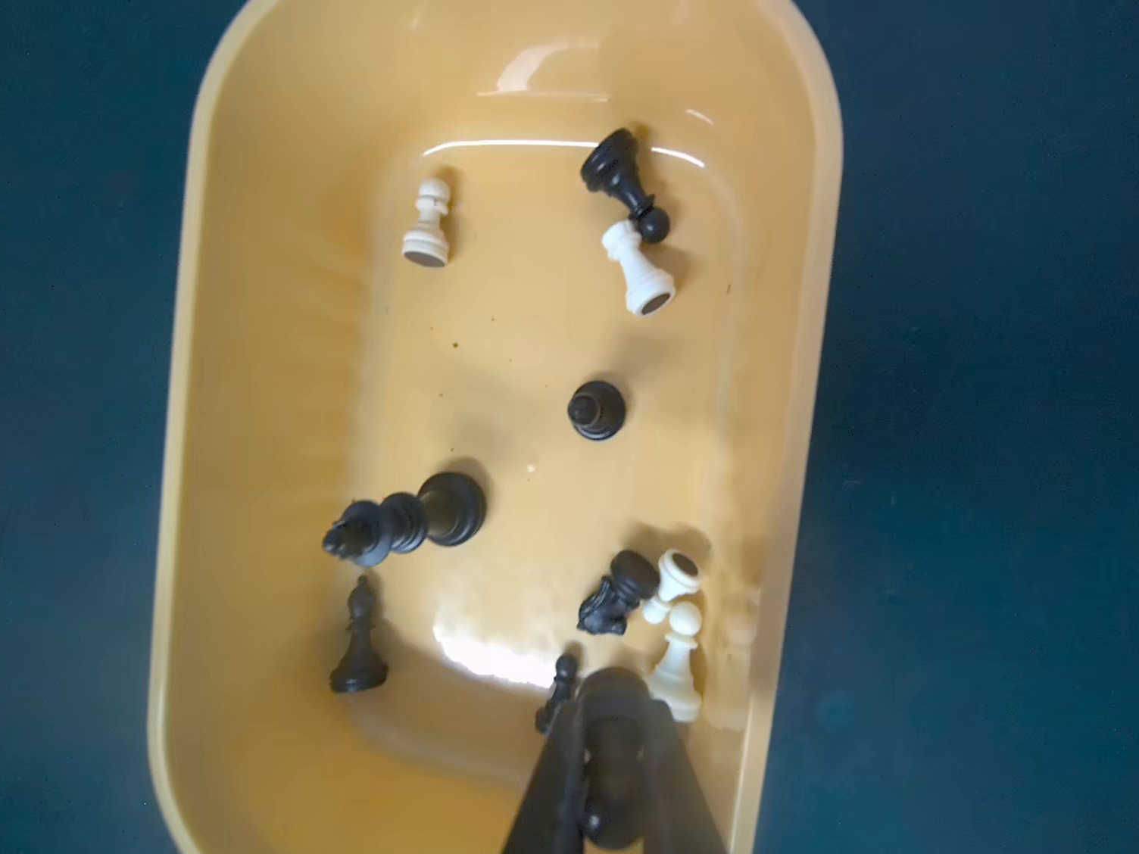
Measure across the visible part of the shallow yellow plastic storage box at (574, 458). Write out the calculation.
Real span ~ 16.5 cm
Opposite edges: (169, 430), (803, 474)
Span in the image = sqrt((803 - 169)**2 + (474 - 430)**2) = 636 px
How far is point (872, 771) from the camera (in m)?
0.178
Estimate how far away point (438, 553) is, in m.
0.198
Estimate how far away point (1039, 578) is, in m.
0.168
